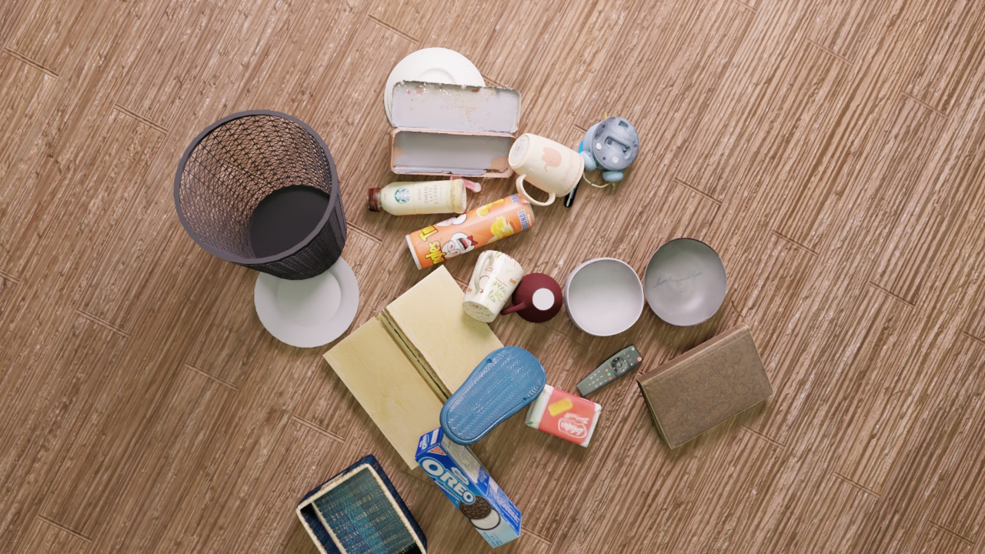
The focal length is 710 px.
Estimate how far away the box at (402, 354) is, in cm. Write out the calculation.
Edge pixels: (369, 417), (488, 324)
True size ≈ 25.2 cm
Apparent size = √((488 - 369)² + (417 - 324)²) = 151 px
Depth = focal length · true size / apparent size = 710 · 25.2 / 151 = 118.5 cm
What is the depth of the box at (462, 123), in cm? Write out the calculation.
Edge pixels: (390, 123), (519, 123)
True size ≈ 21.0 cm
Apparent size = 519 - 390 = 129 px
Depth = focal length · true size / apparent size = 710 · 21.0 / 129 = 115.6 cm
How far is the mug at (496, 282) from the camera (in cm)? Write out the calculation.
Edge pixels: (506, 253), (476, 320)
True size ≈ 11.9 cm
Apparent size = √((506 - 476)² + (320 - 253)²) = 73 px
Depth = focal length · true size / apparent size = 710 · 11.9 / 73 = 115.7 cm
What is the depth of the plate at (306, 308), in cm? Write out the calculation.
Edge pixels: (253, 300), (359, 300)
True size ≈ 17.8 cm
Apparent size = 359 - 253 = 106 px
Depth = focal length · true size / apparent size = 710 · 17.8 / 106 = 119.2 cm
